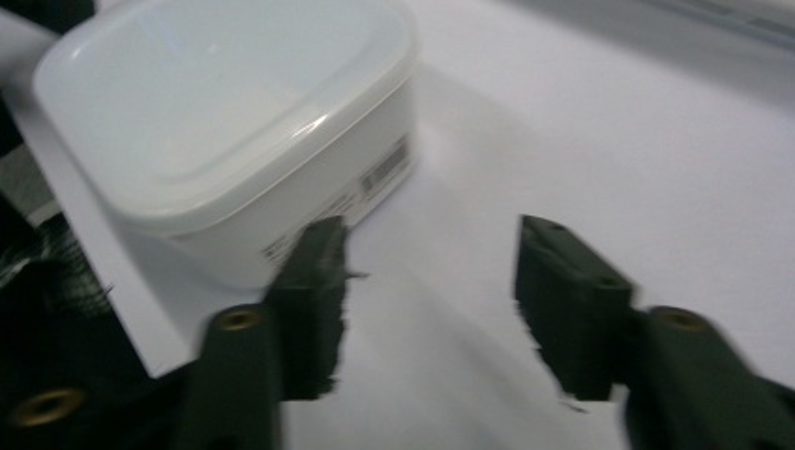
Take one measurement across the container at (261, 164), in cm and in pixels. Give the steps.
True span ≈ 11.9 cm
Edges: (64, 143), (409, 143)
Apparent span = 409 − 64 = 345 px
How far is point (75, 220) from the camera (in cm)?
19.8
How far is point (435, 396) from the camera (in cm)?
13.9
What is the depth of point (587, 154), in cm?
18.1
